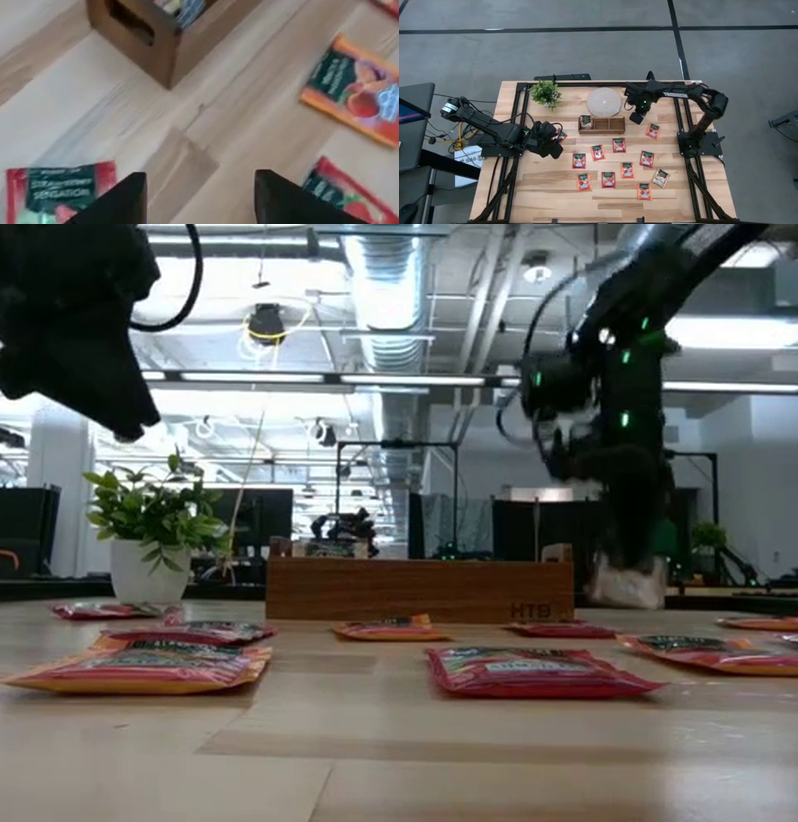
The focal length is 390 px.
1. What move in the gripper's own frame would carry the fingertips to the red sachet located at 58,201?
7.5 cm left, 6.5 cm down, 9.9 cm forward.
